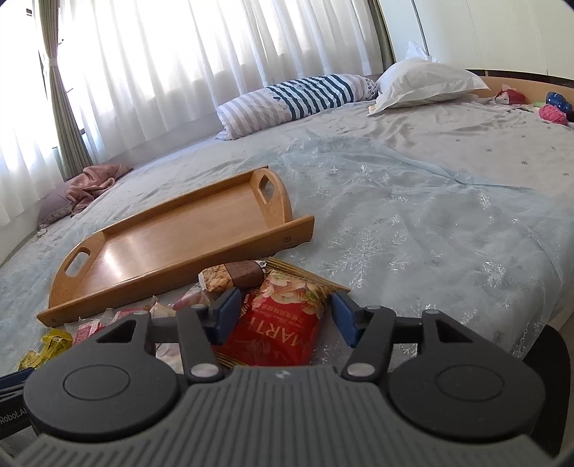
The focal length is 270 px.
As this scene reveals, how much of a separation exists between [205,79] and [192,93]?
124 mm

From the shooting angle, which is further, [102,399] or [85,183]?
[85,183]

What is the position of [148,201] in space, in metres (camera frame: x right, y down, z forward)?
(-0.343, -0.070, 0.613)

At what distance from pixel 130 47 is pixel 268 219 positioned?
1.83 metres

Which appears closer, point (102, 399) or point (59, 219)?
point (102, 399)

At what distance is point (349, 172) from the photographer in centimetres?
39.6

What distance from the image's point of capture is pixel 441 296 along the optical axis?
0.15 metres

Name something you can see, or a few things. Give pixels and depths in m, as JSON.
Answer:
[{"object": "red packet", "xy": [283, 323], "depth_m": 0.145}]

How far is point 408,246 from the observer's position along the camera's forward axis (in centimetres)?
20.8

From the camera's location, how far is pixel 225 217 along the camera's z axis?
0.36m

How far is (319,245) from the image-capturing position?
0.26m

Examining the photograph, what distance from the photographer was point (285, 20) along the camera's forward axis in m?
1.40

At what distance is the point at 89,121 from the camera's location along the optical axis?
138.7cm

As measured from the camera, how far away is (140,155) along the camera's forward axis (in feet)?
5.32

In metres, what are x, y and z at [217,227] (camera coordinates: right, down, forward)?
(-0.086, -0.001, 0.339)

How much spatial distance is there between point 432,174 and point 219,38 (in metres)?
1.68

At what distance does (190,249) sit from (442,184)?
32.3 centimetres

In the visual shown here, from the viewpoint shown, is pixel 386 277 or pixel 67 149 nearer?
pixel 386 277
